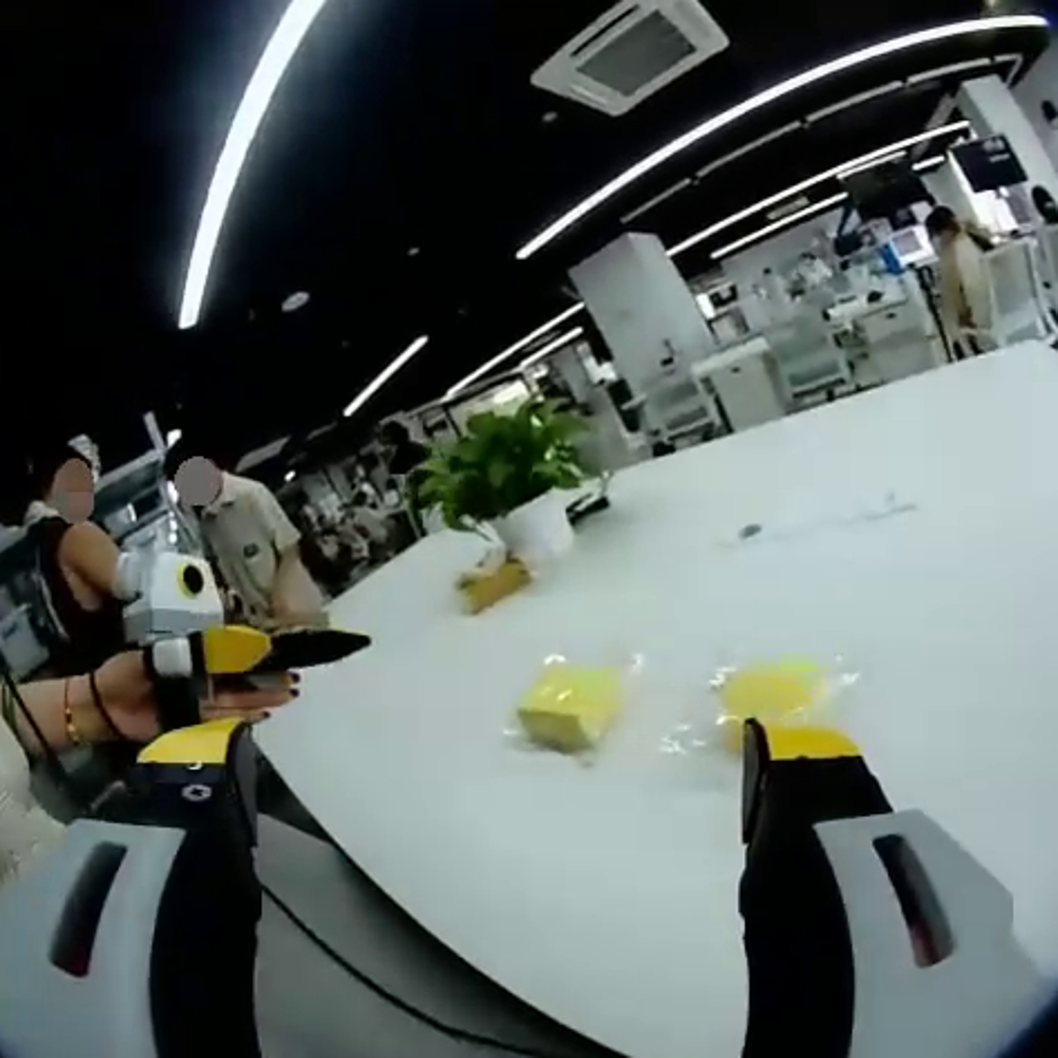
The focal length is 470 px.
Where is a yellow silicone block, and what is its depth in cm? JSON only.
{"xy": [567, 712], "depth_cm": 38.6}
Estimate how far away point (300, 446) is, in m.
5.730
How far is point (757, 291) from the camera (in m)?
4.802
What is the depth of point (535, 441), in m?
0.892
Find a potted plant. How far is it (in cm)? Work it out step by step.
Location: (466, 484)
Edge pixels: (488, 525), (544, 404)
Apparent span = √((544 − 488)² + (525 − 404)²) = 133 px
Physical span ≈ 26.9 cm
Distance from the camera = focal length × physical span / apparent span = 470 × 26.9 / 133 = 95.1 cm
